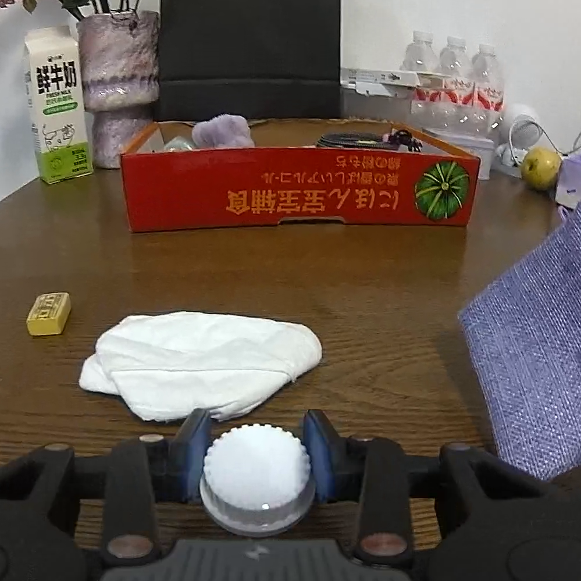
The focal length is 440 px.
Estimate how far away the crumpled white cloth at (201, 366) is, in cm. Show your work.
Actual size ~ 11.3 cm
Edges: (82, 366), (316, 366)
Size in the image = 316 - 82 = 234 px
Distance = focal length * actual size / size in the image = 440 * 11.3 / 234 = 21.2 cm
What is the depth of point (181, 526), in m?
0.14
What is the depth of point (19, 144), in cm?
68.0
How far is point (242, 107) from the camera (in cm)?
56.2
